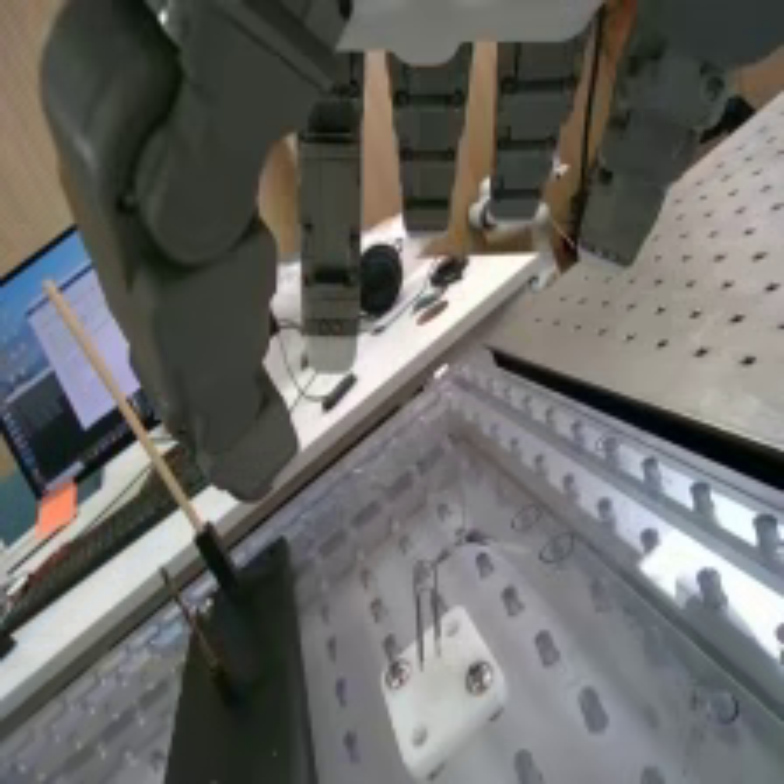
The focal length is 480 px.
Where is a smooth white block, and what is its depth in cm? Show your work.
Position in the image: (439, 705)
Edge pixels: (404, 654), (474, 732)
Size in pixels = √((474 − 404)² + (732 − 654)²) = 105 px
Actual size ≈ 3.8 cm
Distance = focal length × actual size ÷ size in pixels = 480 × 3.8 ÷ 105 = 17.4 cm
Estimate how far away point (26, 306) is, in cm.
91.6
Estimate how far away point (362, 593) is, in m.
0.25
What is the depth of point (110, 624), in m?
0.62
